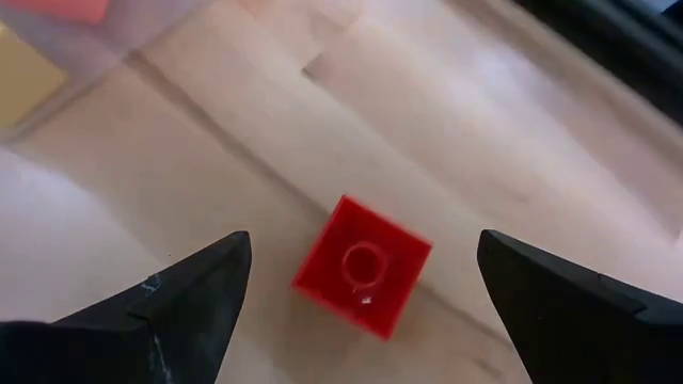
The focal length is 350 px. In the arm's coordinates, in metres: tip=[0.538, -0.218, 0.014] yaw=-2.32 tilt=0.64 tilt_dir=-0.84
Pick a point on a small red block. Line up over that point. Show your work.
Small red block: pixel (363, 265)
Going straight down, the gripper lands at: (374, 248)
Offset right in the picture ≈ -0.004 m
Offset up in the picture ≈ -0.005 m
Picture right, in the arm's axes = (cos(yaw), sin(yaw)) = (cos(-2.32), sin(-2.32)) = (-0.681, -0.732)
Picture up, in the arm's axes = (-sin(yaw), cos(yaw)) = (0.732, -0.681)
Move = offset right × picture right + offset up × picture up = -0.004 × (-0.681, -0.732) + (-0.005) × (0.732, -0.681) = (-0.001, 0.006) m
New position = tip + move = (0.538, -0.218) + (-0.001, 0.006) = (0.537, -0.212) m
Distance to move = √((-0.001)² + 0.006²) = 0.006 m
Lined up before moving (within 0.02 m)? 0.006 < 0.02, so yes
